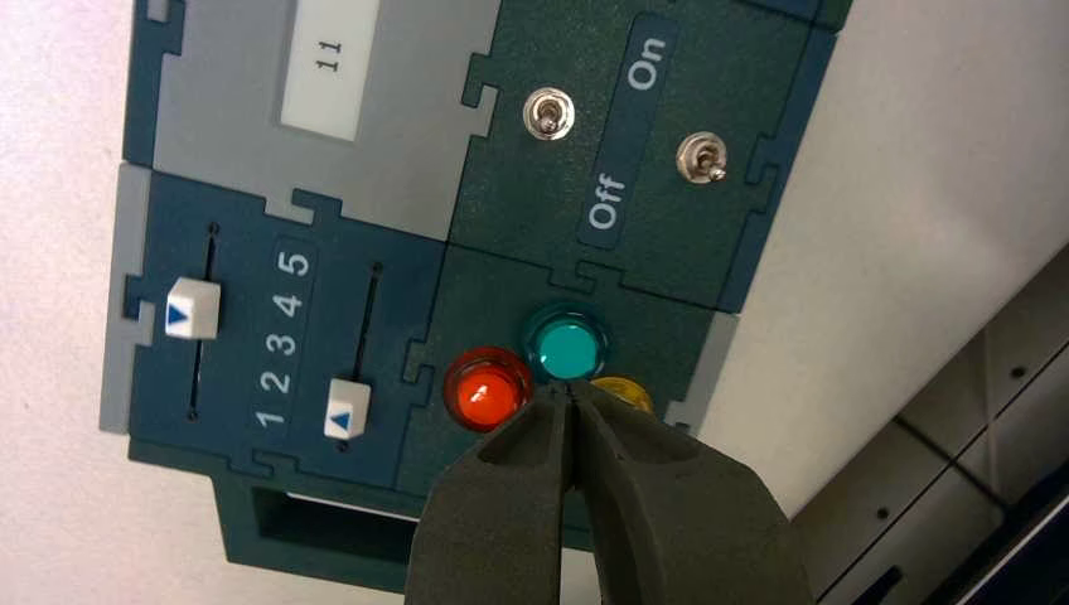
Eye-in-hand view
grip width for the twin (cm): 1.7
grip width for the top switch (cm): 1.7
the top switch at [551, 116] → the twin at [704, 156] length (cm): 5.4
